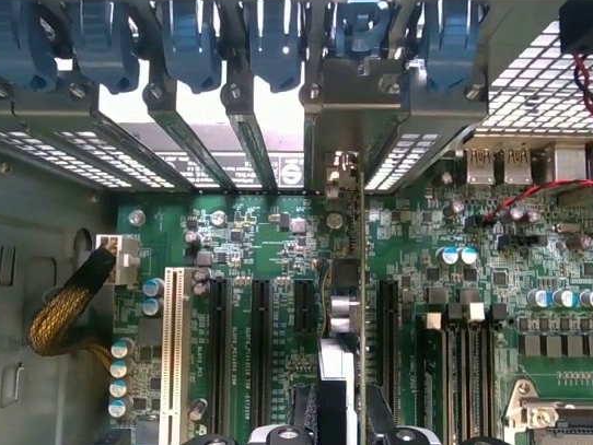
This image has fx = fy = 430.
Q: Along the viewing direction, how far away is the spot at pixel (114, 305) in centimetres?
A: 21.5 cm.
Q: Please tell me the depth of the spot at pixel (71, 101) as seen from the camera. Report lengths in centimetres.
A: 11.3 cm.
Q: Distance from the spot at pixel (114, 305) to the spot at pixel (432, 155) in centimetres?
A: 16.6 cm.
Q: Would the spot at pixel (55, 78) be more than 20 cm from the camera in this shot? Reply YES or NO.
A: NO.
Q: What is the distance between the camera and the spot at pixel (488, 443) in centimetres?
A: 10.0 cm.
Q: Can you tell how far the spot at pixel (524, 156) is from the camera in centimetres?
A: 20.3 cm.
